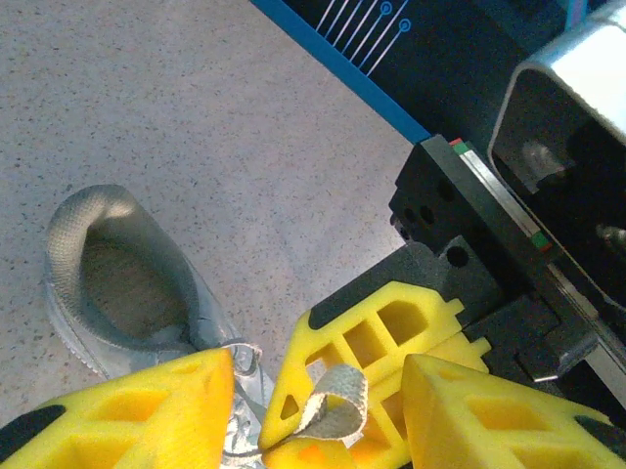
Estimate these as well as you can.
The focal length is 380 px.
Prompt: In this picture, how far from the camera is the surface at (87, 433), in mm? A rough figure will do.
Response: 59

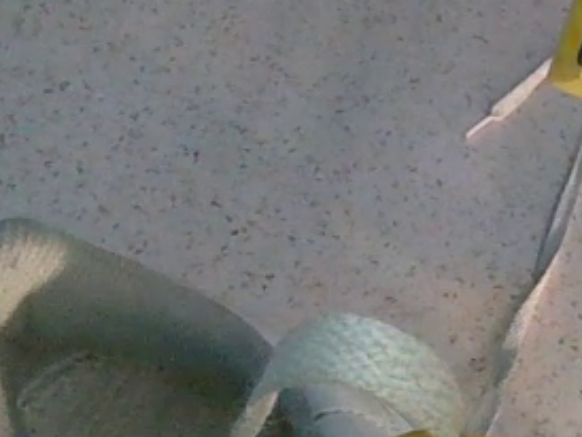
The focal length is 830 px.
Prompt: In this picture, how far from the camera is the surface at (130, 368), in mm? A rough figure will do.
Response: 278

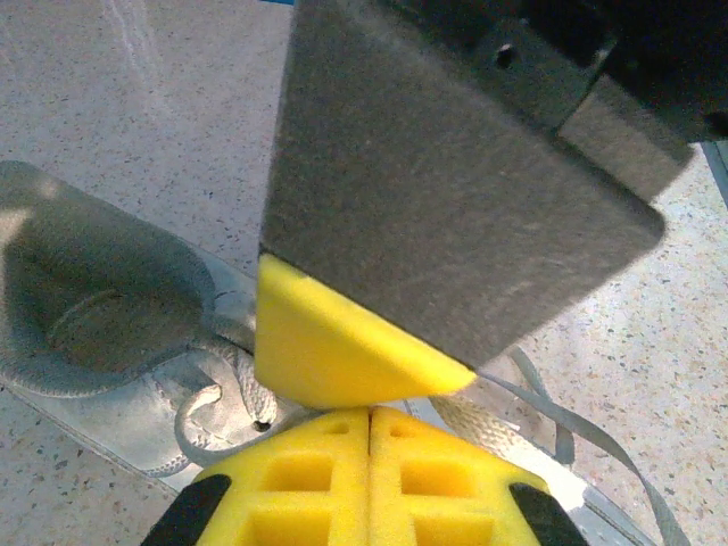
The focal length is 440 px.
Prompt: In this picture, how far from the camera is the surface at (90, 253), in mm? A rough figure will do.
Response: 162

